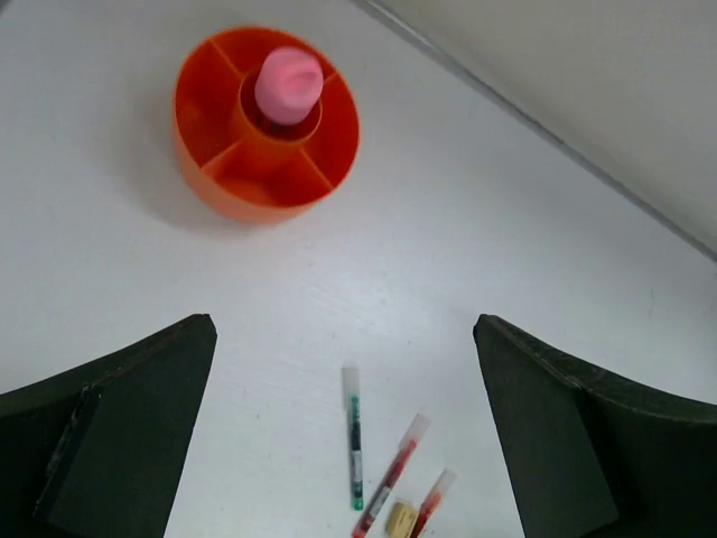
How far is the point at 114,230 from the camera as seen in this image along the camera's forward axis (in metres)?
0.373

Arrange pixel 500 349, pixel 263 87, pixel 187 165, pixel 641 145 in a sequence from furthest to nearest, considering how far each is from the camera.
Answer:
1. pixel 641 145
2. pixel 187 165
3. pixel 263 87
4. pixel 500 349

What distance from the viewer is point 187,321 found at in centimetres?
13.5

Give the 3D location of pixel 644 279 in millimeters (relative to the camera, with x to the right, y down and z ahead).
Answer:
(428, 6, 657)

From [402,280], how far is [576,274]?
0.899ft

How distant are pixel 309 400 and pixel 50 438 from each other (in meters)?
0.368

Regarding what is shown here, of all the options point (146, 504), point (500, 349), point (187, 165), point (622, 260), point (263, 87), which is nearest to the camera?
point (146, 504)

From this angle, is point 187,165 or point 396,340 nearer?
point 187,165

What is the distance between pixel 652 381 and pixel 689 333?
0.403ft

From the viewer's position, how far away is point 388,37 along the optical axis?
0.510 m

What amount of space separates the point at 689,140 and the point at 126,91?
0.647m

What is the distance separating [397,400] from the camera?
46.7 centimetres

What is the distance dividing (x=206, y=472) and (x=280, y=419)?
0.077 m

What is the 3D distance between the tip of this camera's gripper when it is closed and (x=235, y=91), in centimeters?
25.9

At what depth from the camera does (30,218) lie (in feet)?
1.145

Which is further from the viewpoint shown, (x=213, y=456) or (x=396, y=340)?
(x=396, y=340)

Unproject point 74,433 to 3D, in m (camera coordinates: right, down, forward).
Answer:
(-0.052, 0.028, 0.078)

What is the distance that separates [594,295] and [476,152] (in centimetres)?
26.3

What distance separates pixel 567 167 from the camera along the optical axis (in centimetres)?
61.3

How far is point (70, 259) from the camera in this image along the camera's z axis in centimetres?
35.8

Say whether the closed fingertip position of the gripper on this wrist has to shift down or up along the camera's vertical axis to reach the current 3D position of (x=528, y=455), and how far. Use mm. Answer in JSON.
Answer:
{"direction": "down", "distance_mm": 27}

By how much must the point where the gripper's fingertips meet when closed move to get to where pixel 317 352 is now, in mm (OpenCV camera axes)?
(-38, 60, 287)

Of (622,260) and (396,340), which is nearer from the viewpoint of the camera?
(396,340)

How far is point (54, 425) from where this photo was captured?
7.3 centimetres

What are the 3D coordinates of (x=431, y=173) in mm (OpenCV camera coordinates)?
(82, -120, 515)

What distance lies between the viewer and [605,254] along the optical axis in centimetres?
62.7

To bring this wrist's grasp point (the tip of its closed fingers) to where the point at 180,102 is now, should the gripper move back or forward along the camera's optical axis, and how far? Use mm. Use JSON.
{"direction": "forward", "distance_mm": 185}
